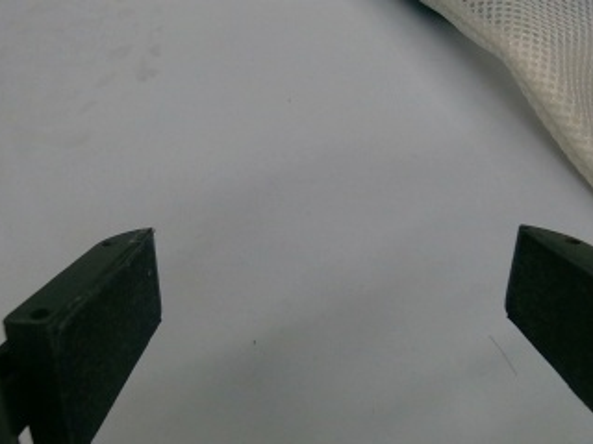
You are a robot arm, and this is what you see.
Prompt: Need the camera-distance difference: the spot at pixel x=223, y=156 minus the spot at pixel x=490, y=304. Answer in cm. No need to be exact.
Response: 4 centimetres

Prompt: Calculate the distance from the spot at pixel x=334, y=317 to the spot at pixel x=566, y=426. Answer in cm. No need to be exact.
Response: 7 centimetres

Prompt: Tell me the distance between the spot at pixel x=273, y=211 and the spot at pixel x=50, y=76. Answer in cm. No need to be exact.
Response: 16 centimetres

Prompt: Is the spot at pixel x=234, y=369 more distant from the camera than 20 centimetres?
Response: no

